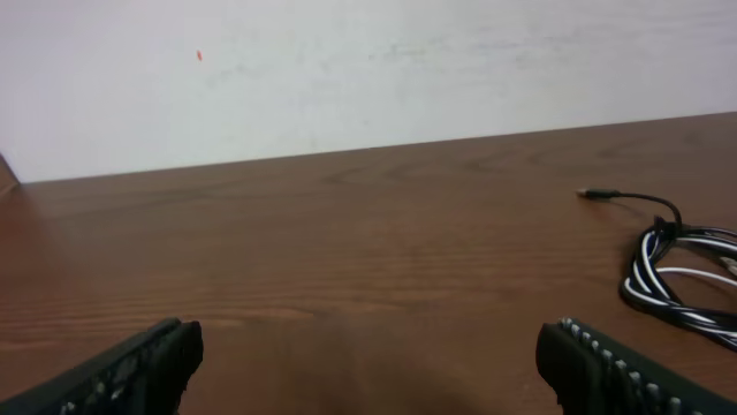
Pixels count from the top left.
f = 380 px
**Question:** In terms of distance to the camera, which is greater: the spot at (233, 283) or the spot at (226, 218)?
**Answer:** Of the spot at (233, 283) and the spot at (226, 218), the more remote from the camera is the spot at (226, 218).

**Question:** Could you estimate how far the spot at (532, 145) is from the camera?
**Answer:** In camera coordinates, the spot at (532, 145) has a depth of 574mm.

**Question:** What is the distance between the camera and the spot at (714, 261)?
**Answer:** The distance from the camera to the spot at (714, 261) is 336mm.

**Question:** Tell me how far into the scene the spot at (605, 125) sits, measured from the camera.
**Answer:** The spot at (605, 125) has a depth from the camera of 622mm.

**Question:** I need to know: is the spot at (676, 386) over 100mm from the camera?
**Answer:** No

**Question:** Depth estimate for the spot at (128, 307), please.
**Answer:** The depth of the spot at (128, 307) is 347mm.

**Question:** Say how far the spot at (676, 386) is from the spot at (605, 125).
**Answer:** The 3D distance between the spot at (676, 386) and the spot at (605, 125) comes to 677mm.

